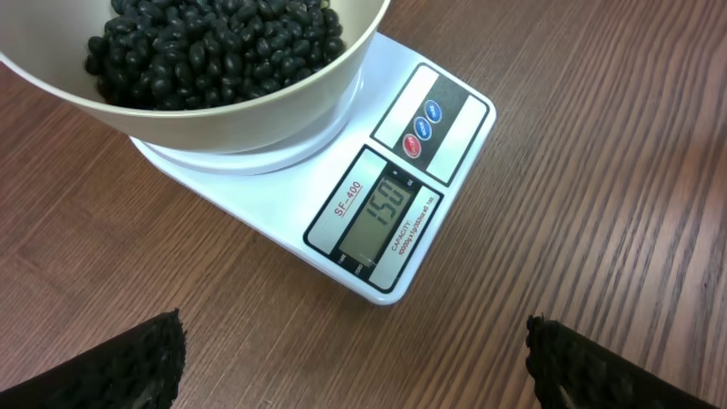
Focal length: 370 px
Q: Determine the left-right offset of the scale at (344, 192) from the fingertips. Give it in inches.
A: Left 0.4 inches
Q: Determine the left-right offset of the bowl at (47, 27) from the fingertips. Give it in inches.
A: Left 5.6 inches
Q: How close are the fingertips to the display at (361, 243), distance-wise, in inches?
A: 4.2 inches
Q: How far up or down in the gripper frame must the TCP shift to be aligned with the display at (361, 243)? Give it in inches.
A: Down 1.4 inches
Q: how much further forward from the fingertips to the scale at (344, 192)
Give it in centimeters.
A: 11.9 centimeters
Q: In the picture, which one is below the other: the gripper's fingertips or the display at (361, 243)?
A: The gripper's fingertips
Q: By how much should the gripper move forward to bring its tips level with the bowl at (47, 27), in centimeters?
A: 11.3 centimeters
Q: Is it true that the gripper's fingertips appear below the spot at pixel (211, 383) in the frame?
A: No
